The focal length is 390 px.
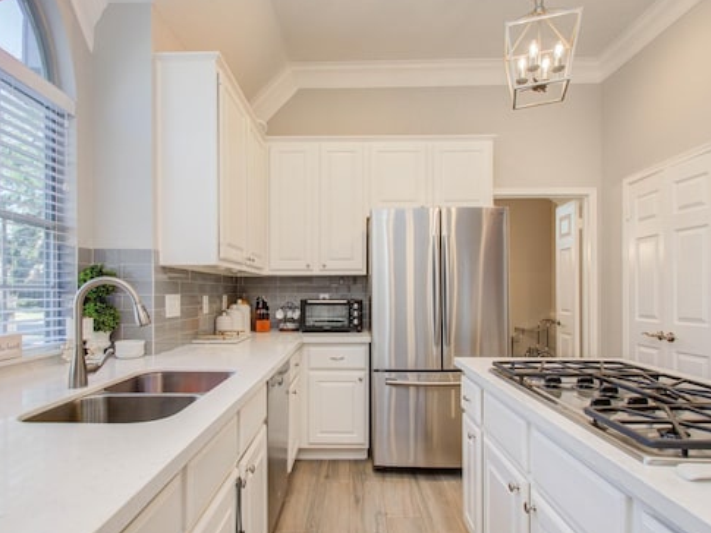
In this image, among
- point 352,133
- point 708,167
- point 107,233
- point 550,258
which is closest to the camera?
point 107,233

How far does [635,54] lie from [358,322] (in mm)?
2784

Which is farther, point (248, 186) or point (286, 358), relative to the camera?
point (248, 186)

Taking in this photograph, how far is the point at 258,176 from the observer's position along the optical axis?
2.74m

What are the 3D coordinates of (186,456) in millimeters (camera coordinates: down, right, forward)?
(390, -347, 761)

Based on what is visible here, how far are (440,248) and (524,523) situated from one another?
1.63 metres

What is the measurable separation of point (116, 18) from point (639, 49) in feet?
11.0

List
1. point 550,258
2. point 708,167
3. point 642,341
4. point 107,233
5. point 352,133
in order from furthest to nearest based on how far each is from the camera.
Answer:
1. point 550,258
2. point 352,133
3. point 642,341
4. point 708,167
5. point 107,233

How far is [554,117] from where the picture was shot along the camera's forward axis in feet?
10.8

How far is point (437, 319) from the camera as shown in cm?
250

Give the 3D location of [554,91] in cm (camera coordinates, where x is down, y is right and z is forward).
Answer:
(-147, 167, 339)

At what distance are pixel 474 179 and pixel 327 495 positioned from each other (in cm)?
237

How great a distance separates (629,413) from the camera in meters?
0.92

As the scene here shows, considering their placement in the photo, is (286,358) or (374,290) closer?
(286,358)

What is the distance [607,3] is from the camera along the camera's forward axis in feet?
8.68

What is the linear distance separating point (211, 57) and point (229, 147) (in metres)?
0.42

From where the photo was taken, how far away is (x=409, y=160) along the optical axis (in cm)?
297

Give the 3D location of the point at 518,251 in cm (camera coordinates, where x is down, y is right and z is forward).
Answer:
(-19, 207, 505)

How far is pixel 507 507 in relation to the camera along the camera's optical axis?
128 centimetres

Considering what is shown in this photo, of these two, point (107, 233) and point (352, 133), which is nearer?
point (107, 233)

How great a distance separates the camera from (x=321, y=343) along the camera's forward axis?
2626mm

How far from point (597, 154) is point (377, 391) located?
2642mm

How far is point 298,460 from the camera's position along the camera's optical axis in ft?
8.63
